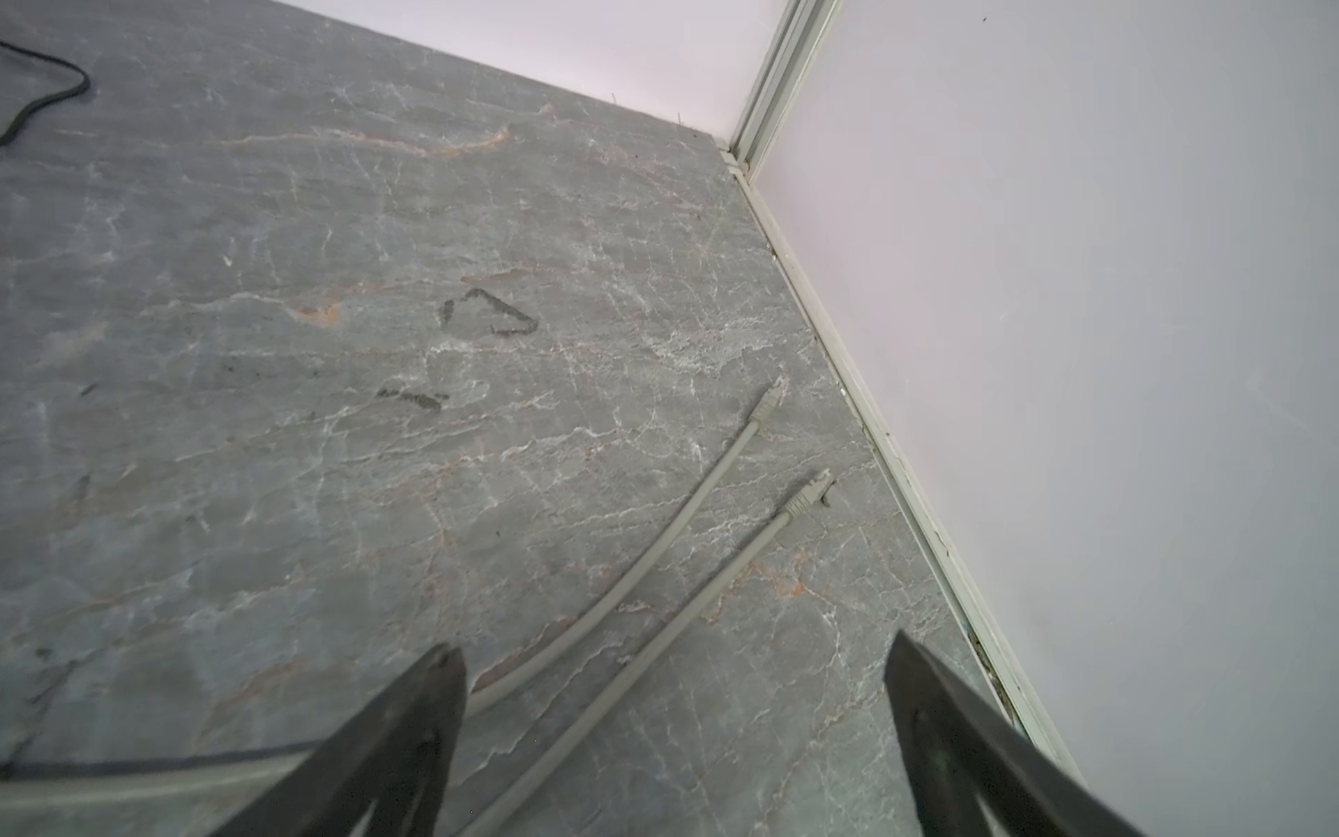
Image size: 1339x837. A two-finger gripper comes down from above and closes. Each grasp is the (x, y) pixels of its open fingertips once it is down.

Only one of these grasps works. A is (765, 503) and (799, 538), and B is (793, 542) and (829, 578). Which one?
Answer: A

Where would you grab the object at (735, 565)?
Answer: [[750, 505], [789, 556]]

